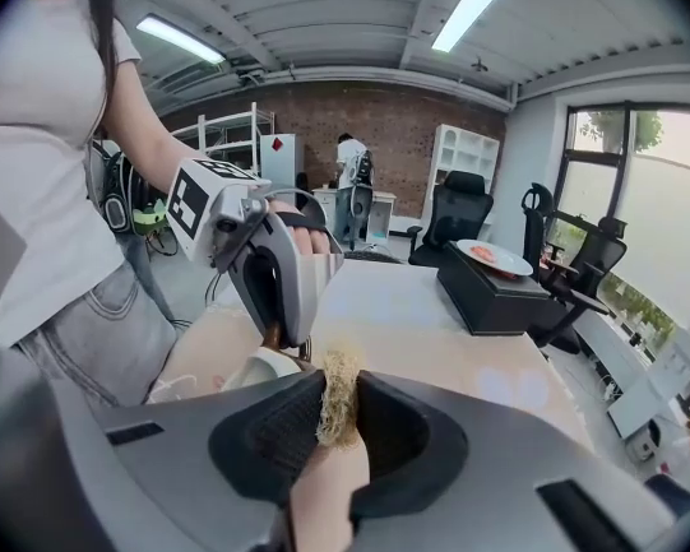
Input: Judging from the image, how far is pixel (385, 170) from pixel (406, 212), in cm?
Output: Around 75.5 cm
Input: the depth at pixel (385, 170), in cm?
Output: Around 275.8 cm
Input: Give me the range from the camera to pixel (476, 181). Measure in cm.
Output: Around 129.6 cm
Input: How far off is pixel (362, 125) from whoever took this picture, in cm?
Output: Around 246.1 cm
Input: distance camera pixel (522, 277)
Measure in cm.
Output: Around 27.2 cm
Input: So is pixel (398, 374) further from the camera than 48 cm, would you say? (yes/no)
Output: No
